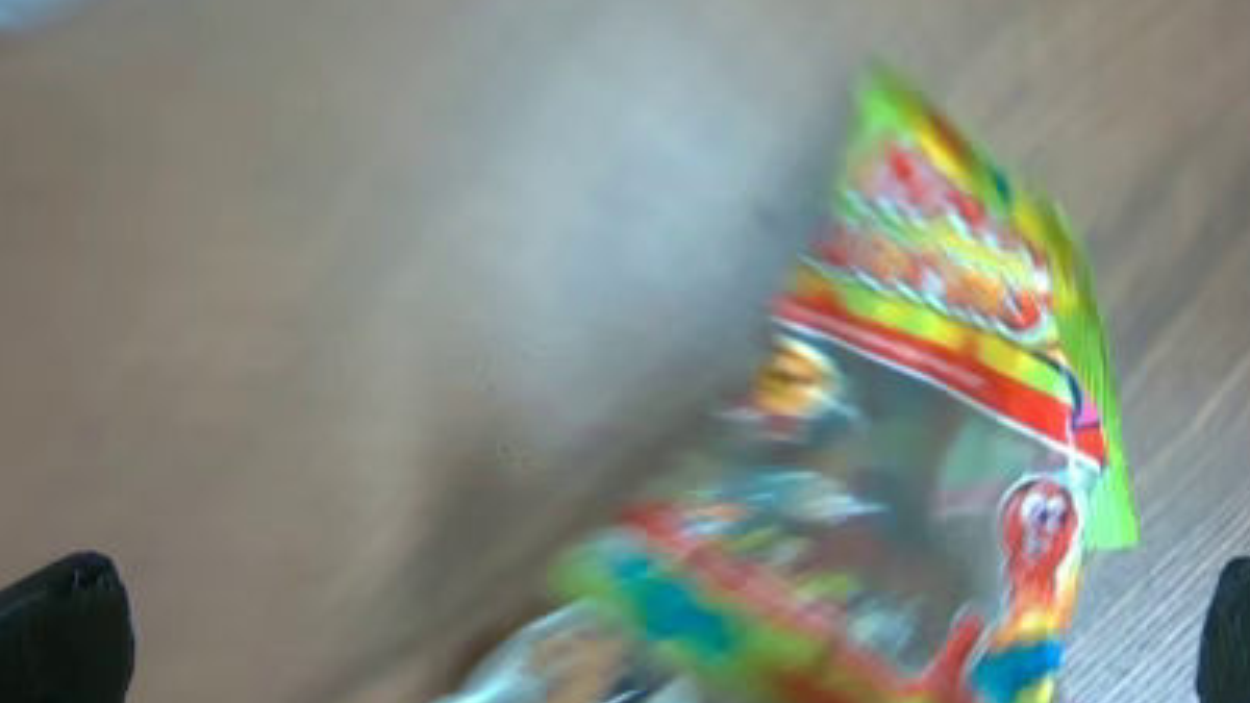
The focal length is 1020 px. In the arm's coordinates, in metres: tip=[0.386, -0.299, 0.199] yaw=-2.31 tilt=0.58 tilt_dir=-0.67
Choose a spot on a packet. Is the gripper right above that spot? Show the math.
Packet: pixel (845, 563)
Where the gripper would land: (676, 466)
Error right in the image ≈ 0.041 m
Error up in the image ≈ -0.021 m
Image right, in the arm's axes = (cos(yaw), sin(yaw)) = (cos(-2.31), sin(-2.31)) = (-0.674, -0.739)
Image up, in the arm's axes = (-sin(yaw), cos(yaw)) = (0.739, -0.674)
Move = error right × image right + error up × image up = 0.041 × (-0.674, -0.739) + (-0.021) × (0.739, -0.674) = (-0.043, -0.016) m
Target = tip + move = (0.386, -0.299) + (-0.043, -0.016) = (0.343, -0.315) m
Distance to move = √((-0.043)² + (-0.016)²) = 0.046 m
Lined up (within 0.02 m)? 0.046 ≥ 0.02, so no
